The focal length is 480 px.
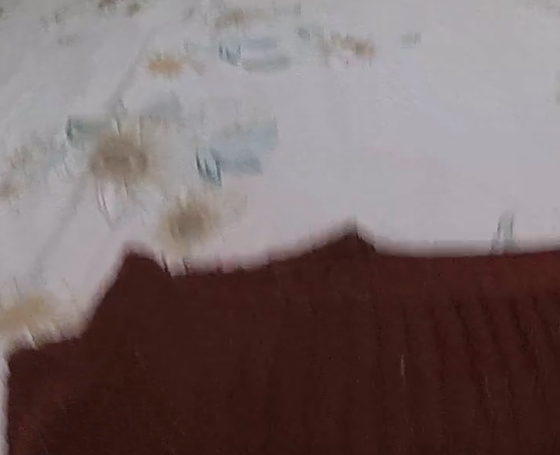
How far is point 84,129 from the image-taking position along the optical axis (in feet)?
1.35

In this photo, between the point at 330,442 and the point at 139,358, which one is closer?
the point at 330,442

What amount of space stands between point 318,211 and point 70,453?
0.18 metres

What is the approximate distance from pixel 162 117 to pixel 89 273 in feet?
0.59

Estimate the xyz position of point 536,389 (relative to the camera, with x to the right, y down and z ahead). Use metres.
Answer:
(0.105, 0.063, 0.169)

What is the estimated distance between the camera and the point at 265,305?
21.1cm

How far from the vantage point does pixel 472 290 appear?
21.2 centimetres

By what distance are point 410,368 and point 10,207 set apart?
317 millimetres

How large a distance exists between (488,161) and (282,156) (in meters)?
0.14

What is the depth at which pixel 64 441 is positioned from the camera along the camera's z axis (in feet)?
0.56

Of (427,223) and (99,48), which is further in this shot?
(99,48)

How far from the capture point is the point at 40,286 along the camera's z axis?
0.26 m

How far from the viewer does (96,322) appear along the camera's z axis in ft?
0.71

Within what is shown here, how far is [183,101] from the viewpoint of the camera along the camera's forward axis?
41.9 centimetres

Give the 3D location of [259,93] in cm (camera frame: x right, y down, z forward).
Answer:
(-2.0, -11.9, 41.3)

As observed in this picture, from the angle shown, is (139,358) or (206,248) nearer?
(139,358)

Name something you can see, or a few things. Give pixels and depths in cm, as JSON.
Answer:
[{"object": "floral bedspread", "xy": [352, 55], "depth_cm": 46.7}]

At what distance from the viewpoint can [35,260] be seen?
11.13 inches
